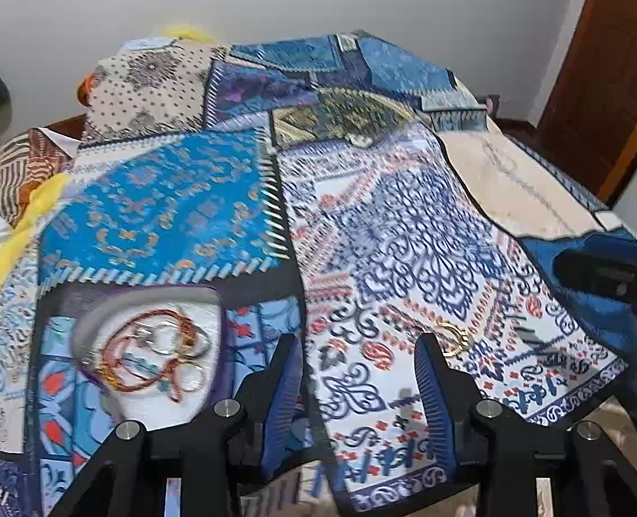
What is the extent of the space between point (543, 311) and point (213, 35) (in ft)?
4.771

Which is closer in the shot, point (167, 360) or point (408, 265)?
point (167, 360)

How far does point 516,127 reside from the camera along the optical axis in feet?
6.177

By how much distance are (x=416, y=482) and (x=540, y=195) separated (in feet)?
1.038

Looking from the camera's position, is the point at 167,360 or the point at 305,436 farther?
the point at 167,360

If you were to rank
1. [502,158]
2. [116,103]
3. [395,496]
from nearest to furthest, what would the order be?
[395,496]
[502,158]
[116,103]

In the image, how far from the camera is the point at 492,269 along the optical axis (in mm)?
199

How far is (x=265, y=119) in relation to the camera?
16.93 inches

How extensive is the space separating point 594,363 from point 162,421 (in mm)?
232

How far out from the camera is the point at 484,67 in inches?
59.52

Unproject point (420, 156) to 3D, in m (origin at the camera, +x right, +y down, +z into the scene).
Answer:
(0.084, -0.086, 0.272)

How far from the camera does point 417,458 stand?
12.1cm

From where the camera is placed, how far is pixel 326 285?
208 millimetres

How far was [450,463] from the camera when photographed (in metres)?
0.065

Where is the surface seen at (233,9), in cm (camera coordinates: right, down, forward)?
(-37.0, -97.8, 106.8)

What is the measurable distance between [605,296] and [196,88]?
614mm

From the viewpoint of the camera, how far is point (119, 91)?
0.461 meters

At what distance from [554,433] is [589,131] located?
2.020m

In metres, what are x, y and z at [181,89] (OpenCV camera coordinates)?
(-0.237, -0.280, 0.495)

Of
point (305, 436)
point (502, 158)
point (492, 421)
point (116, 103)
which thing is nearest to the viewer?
point (492, 421)

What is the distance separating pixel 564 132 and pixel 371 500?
2182mm

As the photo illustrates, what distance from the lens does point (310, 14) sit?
1164 mm
